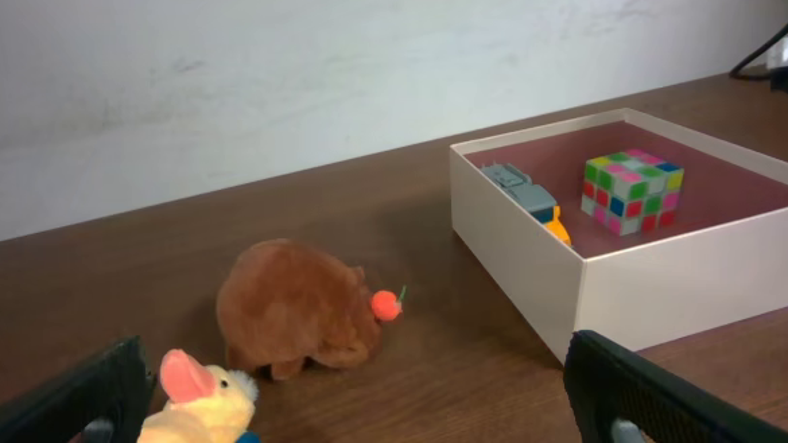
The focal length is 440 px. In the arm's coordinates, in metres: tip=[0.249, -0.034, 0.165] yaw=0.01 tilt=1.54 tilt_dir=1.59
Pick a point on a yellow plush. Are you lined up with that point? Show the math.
Yellow plush: pixel (193, 396)
Spot straight below the gripper: below the image
Offset right in the image ≈ -0.112 m
Offset up in the image ≈ 0.096 m
Image right, in the arm's axes = (cos(yaw), sin(yaw)) = (cos(0.01), sin(0.01)) = (1.000, 0.010)
Image up, in the arm's axes = (-sin(yaw), cos(yaw)) = (-0.010, 1.000)
Move = offset right * image right + offset up * image up = -0.112 * (1.000, 0.010) + 0.096 * (-0.010, 1.000) = (-0.113, 0.095) m
Target = tip + move = (0.249, -0.034) + (-0.113, 0.095) = (0.136, 0.061) m
Distance to move = sqrt((-0.113)^2 + 0.095^2) = 0.148 m
Lined up (within 0.02 m)? 0.148 >= 0.02, so no
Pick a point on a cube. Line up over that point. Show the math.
Cube: pixel (631, 190)
Spot straight below the gripper: below the image
Offset right in the image ≈ 0.218 m
Offset up in the image ≈ 0.271 m
Image right, in the arm's axes = (cos(yaw), sin(yaw)) = (cos(0.01), sin(0.01)) = (1.000, 0.010)
Image up, in the arm's axes = (-sin(yaw), cos(yaw)) = (-0.010, 1.000)
Move = offset right * image right + offset up * image up = 0.218 * (1.000, 0.010) + 0.271 * (-0.010, 1.000) = (0.215, 0.273) m
Target = tip + move = (0.249, -0.034) + (0.215, 0.273) = (0.464, 0.239) m
Distance to move = sqrt(0.215^2 + 0.273^2) = 0.347 m
Lined up before moving (within 0.02 m)? 0.347 >= 0.02, so no
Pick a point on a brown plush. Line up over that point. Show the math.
Brown plush: pixel (294, 310)
Spot straight below the gripper: below the image
Offset right in the image ≈ -0.060 m
Offset up in the image ≈ 0.149 m
Image right, in the arm's axes = (cos(yaw), sin(yaw)) = (cos(0.01), sin(0.01)) = (1.000, 0.010)
Image up, in the arm's axes = (-sin(yaw), cos(yaw)) = (-0.010, 1.000)
Move = offset right * image right + offset up * image up = -0.060 * (1.000, 0.010) + 0.149 * (-0.010, 1.000) = (-0.061, 0.148) m
Target = tip + move = (0.249, -0.034) + (-0.061, 0.148) = (0.188, 0.114) m
Distance to move = sqrt((-0.061)^2 + 0.148^2) = 0.160 m
Lined up before moving (within 0.02 m)? 0.160 >= 0.02, so no
